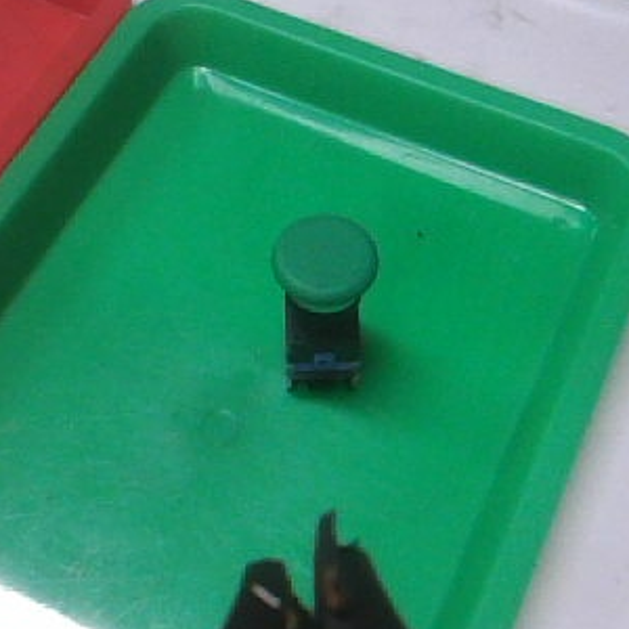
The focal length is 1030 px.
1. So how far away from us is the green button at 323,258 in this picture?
Roughly 365 mm.
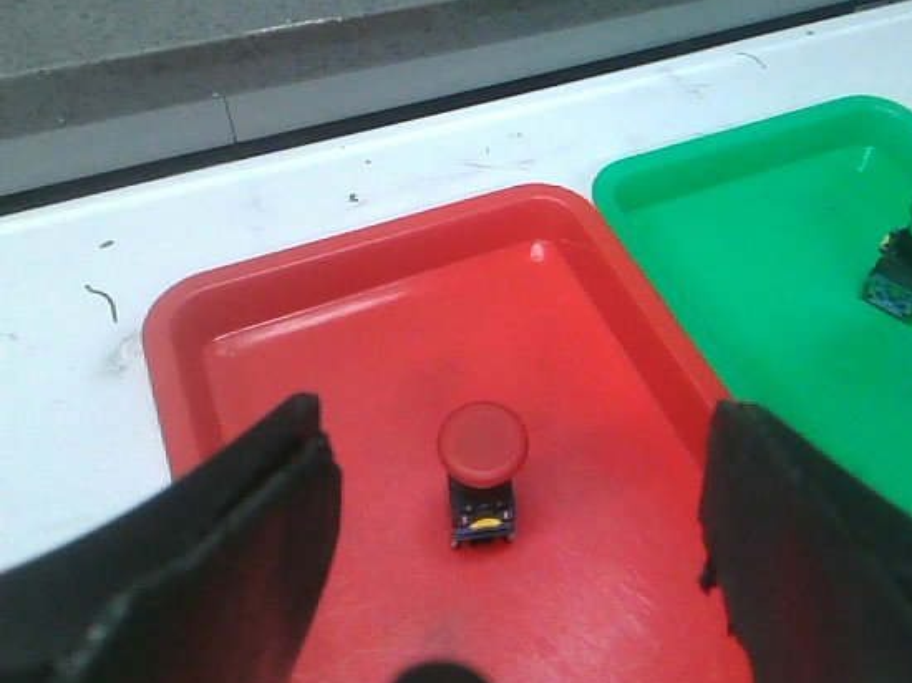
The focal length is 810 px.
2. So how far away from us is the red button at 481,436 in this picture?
Roughly 340 mm.
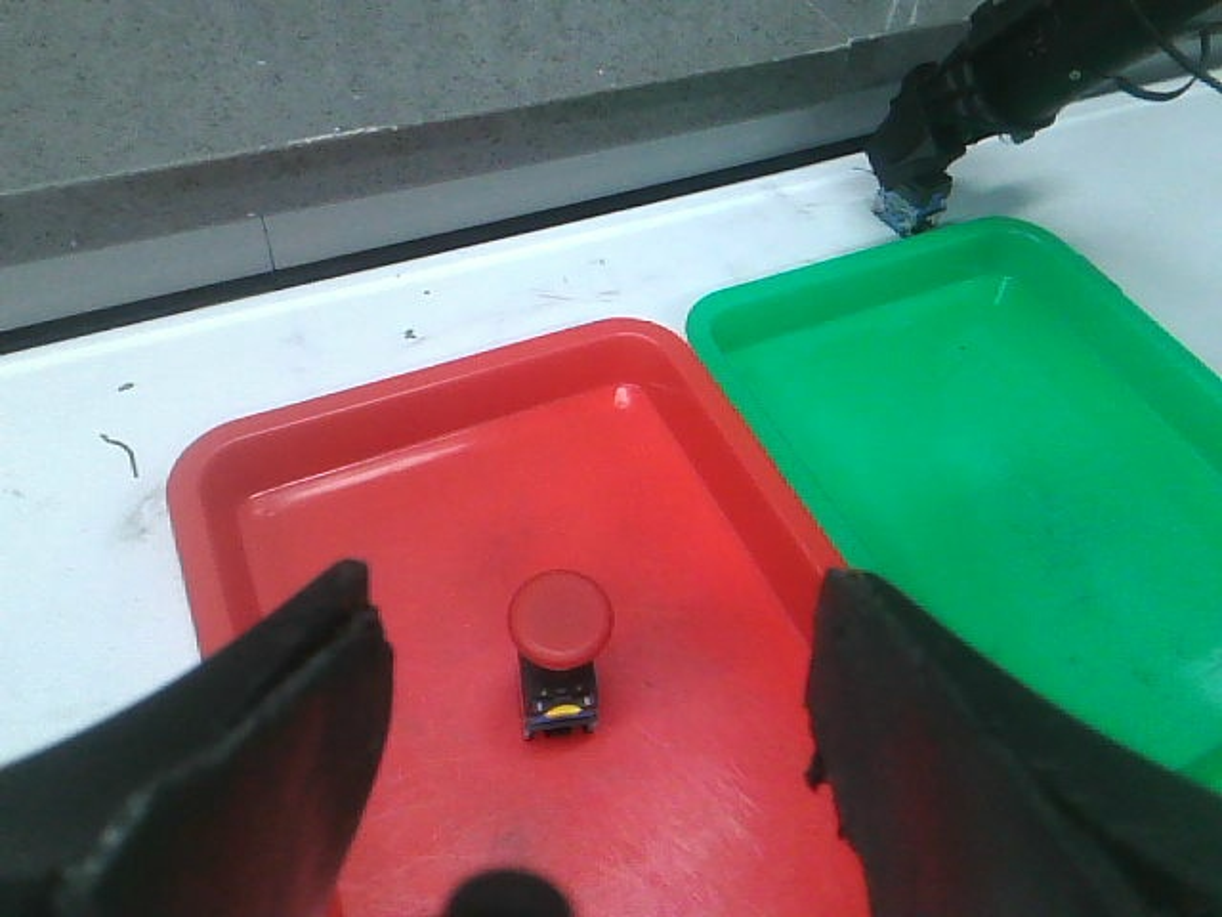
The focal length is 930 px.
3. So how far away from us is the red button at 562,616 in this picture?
Roughly 338 mm.
